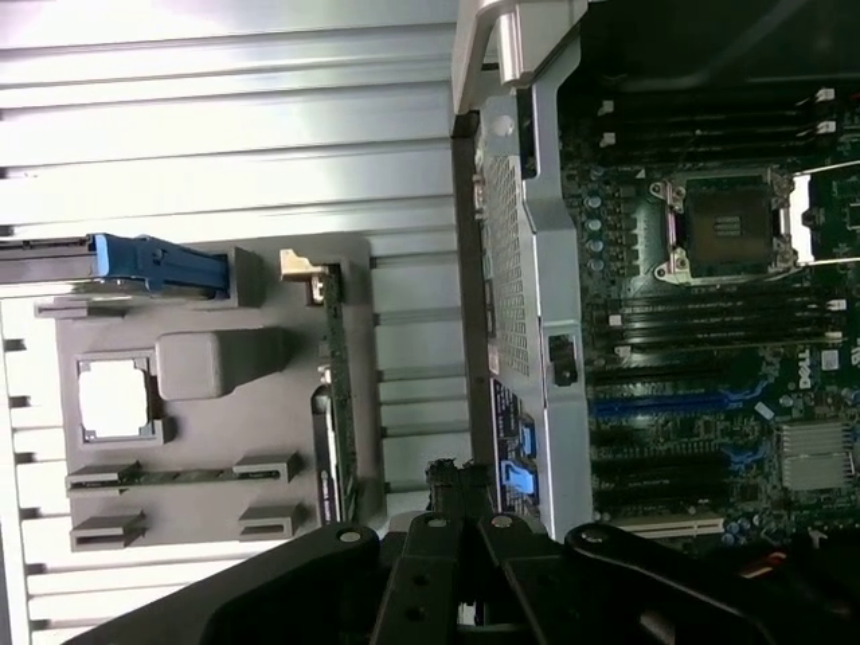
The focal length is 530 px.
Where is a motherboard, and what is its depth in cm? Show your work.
Pixel: (712, 202)
Endpoints: (709, 92), (712, 546)
Size in the image = sqrt((712 - 709)^2 + (546 - 92)^2) = 454 px
Actual size: about 30.5 cm
Distance = focal length * actual size / size in the image = 530 * 30.5 / 454 = 35.6 cm
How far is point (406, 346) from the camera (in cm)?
37.1
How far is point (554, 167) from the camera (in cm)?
21.7
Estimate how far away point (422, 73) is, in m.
0.365
